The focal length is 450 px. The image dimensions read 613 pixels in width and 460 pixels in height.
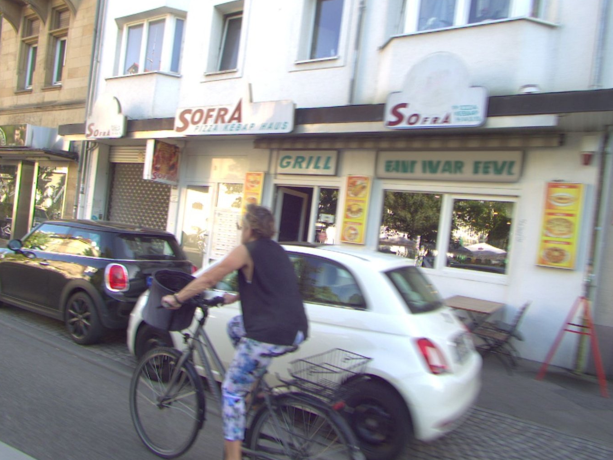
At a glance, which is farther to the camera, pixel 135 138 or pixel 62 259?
pixel 135 138

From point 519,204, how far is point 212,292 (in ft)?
18.7

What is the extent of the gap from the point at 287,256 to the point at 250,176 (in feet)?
24.0

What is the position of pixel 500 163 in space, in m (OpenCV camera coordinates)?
(3.03, -0.99, 7.11)

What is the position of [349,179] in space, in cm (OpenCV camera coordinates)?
(79, -89, 839)

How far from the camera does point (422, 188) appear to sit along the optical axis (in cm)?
781

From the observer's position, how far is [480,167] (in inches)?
286

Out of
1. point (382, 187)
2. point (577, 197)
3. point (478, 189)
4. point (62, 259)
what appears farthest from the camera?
point (382, 187)

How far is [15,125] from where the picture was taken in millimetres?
13074

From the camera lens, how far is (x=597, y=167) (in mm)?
6499

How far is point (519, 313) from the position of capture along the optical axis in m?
6.84

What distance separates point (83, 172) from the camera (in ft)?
42.1

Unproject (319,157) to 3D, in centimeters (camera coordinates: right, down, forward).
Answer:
(25, -135, 881)

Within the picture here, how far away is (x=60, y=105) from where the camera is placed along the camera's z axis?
13842mm

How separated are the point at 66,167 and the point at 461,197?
1163 cm

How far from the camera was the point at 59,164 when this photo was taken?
13622 millimetres

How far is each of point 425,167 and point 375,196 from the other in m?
1.03

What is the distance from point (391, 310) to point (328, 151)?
5.76m

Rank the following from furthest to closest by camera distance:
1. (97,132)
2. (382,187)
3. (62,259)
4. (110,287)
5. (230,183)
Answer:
(97,132)
(230,183)
(382,187)
(62,259)
(110,287)

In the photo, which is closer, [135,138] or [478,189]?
[478,189]

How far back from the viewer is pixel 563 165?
6.71 metres

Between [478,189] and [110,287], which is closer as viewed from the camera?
[110,287]

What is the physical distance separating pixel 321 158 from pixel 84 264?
489 centimetres
